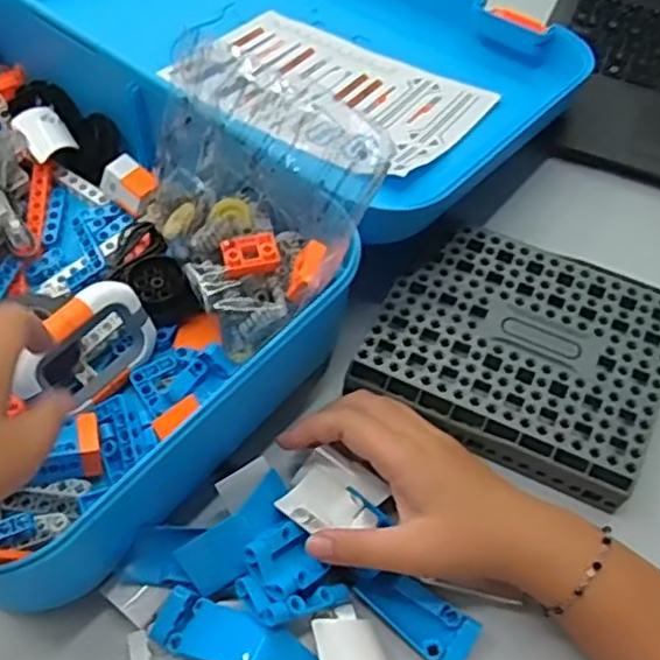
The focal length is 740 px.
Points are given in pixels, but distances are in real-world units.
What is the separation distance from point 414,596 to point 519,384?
13.8 centimetres

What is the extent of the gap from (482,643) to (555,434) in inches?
4.81

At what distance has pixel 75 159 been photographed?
525mm

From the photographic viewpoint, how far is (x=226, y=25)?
614 mm

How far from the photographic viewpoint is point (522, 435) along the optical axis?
0.42 metres

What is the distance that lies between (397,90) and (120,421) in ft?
1.06

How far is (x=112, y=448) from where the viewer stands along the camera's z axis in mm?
407

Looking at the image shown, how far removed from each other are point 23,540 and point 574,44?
502 mm

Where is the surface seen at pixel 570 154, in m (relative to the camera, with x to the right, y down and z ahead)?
(0.176, -0.126, 0.579)

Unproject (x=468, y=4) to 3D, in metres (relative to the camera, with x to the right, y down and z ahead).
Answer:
(0.104, -0.248, 0.612)

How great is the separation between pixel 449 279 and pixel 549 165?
15.0 centimetres

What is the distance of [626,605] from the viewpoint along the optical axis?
34.6 cm

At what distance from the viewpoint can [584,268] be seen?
487mm

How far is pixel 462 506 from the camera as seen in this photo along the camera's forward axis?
0.35 m

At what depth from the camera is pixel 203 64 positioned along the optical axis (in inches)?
22.01

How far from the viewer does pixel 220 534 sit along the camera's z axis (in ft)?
1.21

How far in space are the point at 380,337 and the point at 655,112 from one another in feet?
1.02

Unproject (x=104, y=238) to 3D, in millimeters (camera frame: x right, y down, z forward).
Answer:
(-154, -59, 500)
